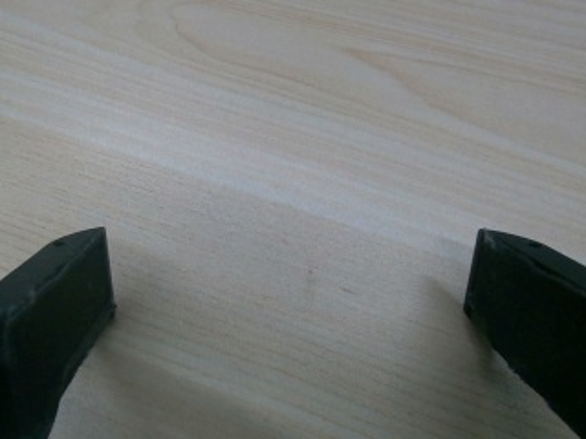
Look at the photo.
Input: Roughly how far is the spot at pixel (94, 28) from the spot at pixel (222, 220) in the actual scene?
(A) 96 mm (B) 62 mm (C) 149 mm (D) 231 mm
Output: A
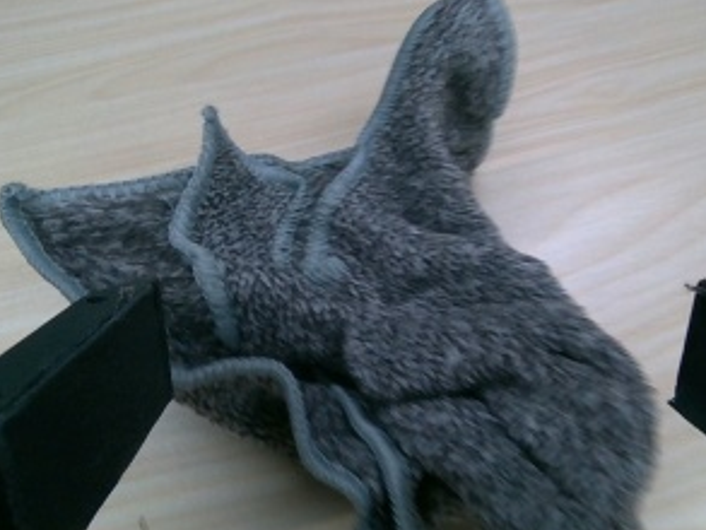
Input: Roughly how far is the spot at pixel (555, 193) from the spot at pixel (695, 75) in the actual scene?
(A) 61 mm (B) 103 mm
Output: B
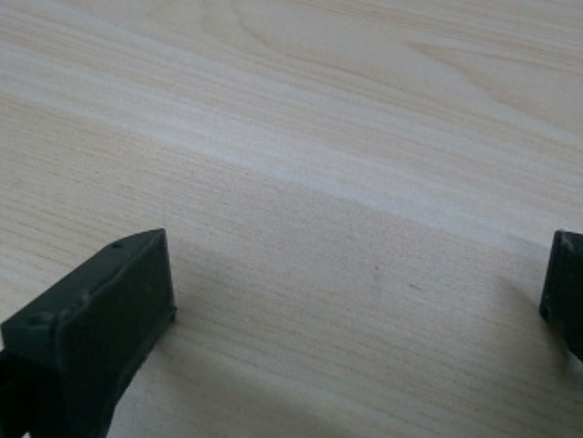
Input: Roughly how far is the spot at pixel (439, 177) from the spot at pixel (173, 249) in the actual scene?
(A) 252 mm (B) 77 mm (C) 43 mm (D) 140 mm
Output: B
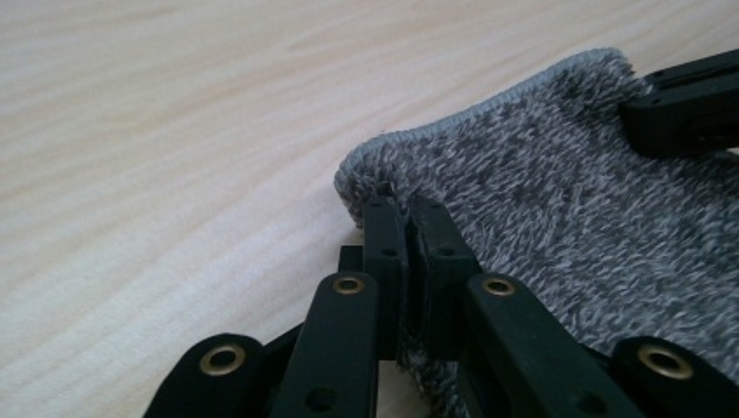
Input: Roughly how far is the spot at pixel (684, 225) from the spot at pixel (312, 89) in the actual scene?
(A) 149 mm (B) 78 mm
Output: A
